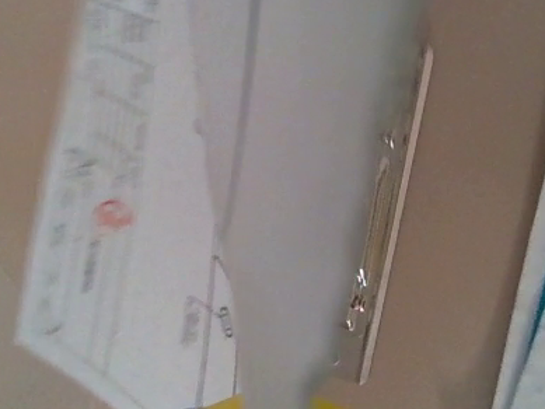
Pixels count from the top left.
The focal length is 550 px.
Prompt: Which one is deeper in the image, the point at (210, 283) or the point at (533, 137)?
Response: The point at (210, 283), I'd say.

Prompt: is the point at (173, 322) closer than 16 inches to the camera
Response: Yes.

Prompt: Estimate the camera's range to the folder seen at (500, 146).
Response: Somewhere near 5.6 inches.

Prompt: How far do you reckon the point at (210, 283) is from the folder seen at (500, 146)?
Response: Roughly 3.9 inches.

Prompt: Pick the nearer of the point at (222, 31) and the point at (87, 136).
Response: The nearer one is the point at (222, 31).

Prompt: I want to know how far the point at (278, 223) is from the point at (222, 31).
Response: 2.4 inches

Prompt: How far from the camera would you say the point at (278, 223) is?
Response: About 6.6 inches from the camera.

